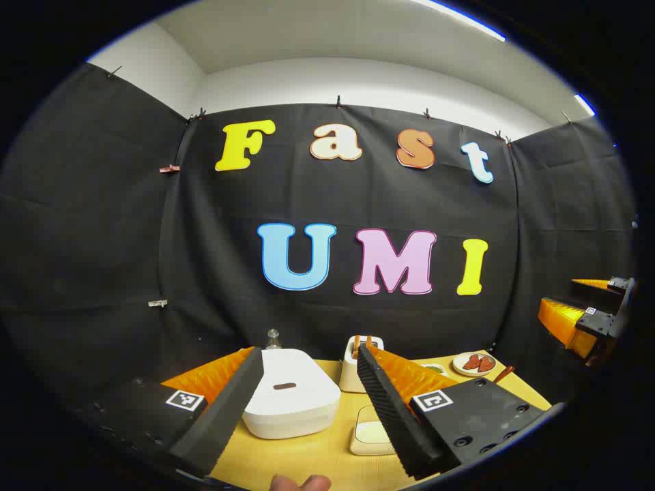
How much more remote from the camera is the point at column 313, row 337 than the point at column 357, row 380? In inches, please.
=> 13.3 in
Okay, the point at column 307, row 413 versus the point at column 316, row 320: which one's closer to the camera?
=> The point at column 307, row 413
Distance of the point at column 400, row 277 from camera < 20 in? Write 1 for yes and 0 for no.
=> 0
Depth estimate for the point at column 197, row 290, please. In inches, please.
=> 33.7 in
